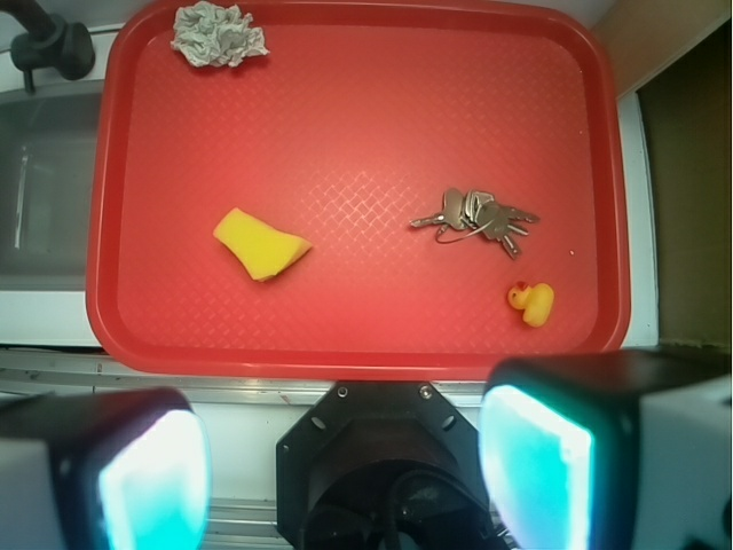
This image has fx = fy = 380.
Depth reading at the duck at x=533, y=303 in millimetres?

266

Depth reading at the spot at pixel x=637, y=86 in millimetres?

270

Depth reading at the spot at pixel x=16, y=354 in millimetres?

287

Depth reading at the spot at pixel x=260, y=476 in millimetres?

282

